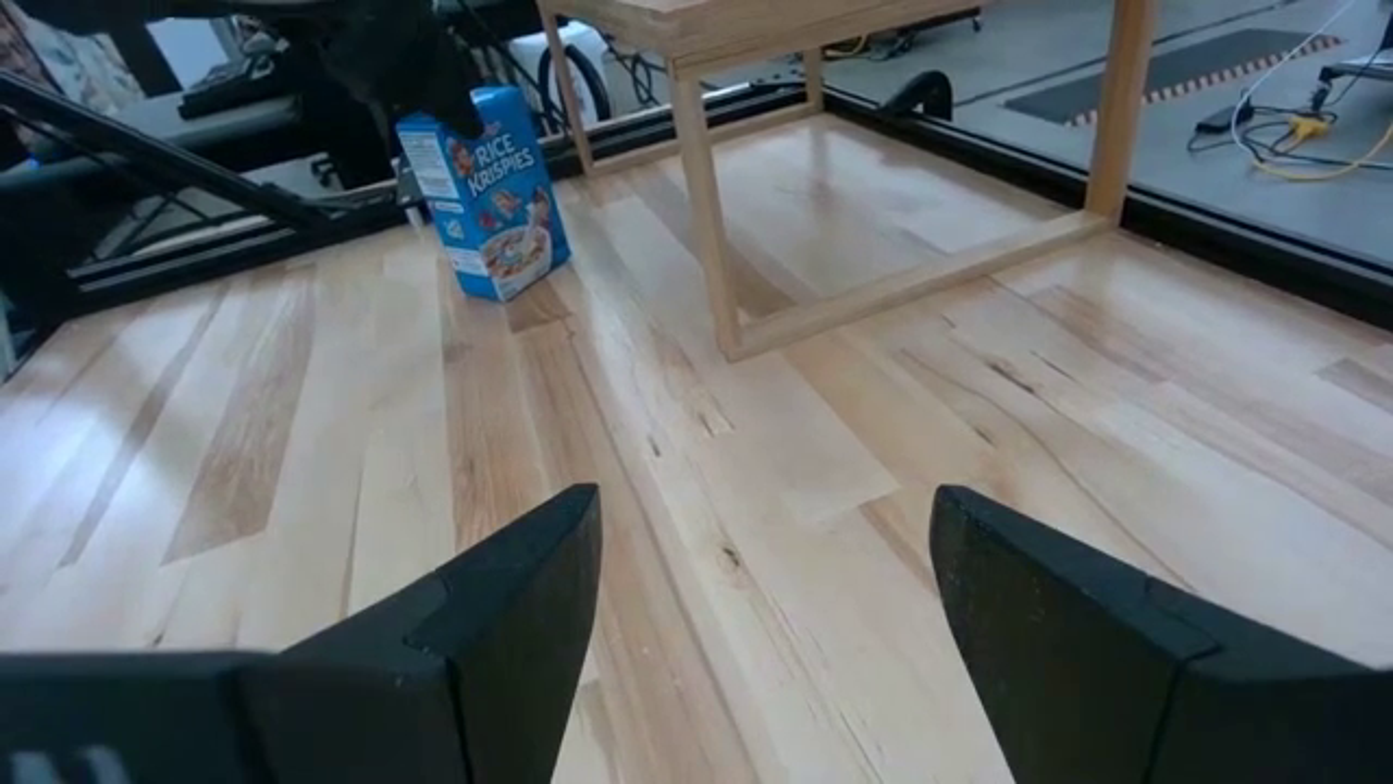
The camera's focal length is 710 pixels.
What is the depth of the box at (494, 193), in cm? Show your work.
Real size ≈ 8.1 cm
Edges: (434, 217), (546, 173)
Size in pixels = sqrt((546 - 434)^2 + (217 - 173)^2) = 120 px
Distance from the camera = focal length * real size / size in pixels = 710 * 8.1 / 120 = 47.9 cm
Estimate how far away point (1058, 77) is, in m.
3.604
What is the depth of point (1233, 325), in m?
0.327
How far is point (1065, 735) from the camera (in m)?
0.073
